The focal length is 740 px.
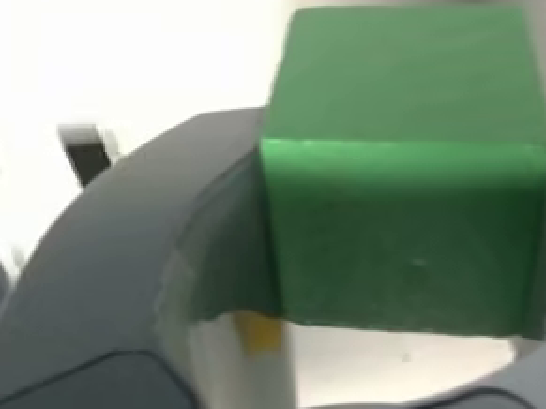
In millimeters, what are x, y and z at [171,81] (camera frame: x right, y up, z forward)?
(-42, 51, 304)

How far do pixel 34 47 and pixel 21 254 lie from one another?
12.4 cm

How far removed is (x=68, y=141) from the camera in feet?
1.088

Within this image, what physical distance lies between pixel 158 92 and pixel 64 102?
44 millimetres

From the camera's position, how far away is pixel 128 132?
0.323 metres

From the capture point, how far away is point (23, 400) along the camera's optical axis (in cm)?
7.3

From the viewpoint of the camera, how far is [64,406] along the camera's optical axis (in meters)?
0.072

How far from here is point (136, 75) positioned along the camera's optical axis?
30.5 centimetres

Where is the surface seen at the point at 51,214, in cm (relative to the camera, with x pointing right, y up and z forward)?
(-10.9, -0.5, 36.2)

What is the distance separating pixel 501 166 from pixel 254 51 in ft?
0.674

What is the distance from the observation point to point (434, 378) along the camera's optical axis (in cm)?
39.7

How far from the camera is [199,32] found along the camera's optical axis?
0.288 meters

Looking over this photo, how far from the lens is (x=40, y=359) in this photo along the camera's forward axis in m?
0.077

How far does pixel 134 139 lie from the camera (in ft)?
1.069

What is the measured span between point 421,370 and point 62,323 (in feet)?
1.111

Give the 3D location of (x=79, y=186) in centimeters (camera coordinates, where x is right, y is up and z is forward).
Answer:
(-9.1, 0.9, 34.7)
